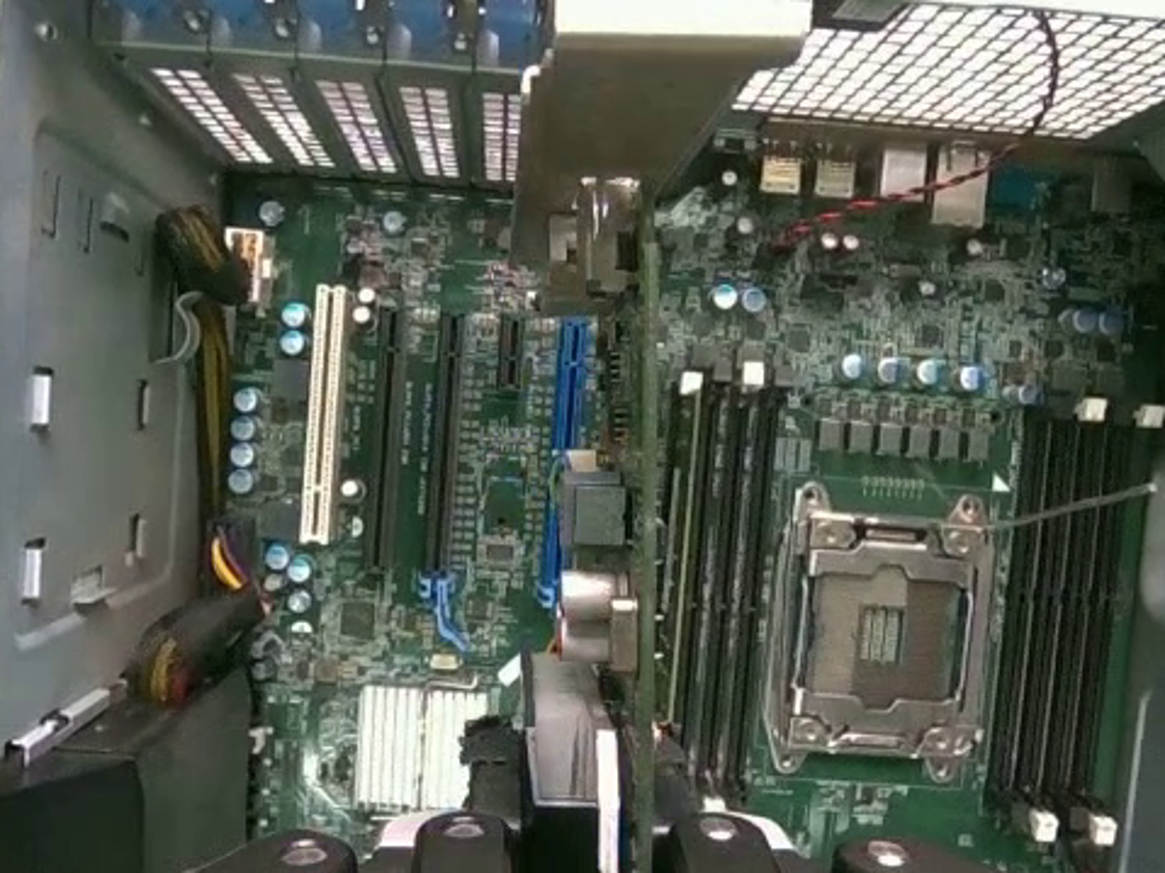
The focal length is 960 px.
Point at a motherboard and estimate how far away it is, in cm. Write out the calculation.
Position in the image: (893, 648)
Endpoints: (226, 487), (1139, 535)
Size in the image = sqrt((1139 - 226)^2 + (535 - 487)^2) = 914 px
Real size: about 31.9 cm
Depth = focal length * real size / size in the image = 960 * 31.9 / 914 = 33.5 cm
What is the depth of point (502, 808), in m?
0.123
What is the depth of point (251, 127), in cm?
27.4
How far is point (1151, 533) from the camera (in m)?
0.334
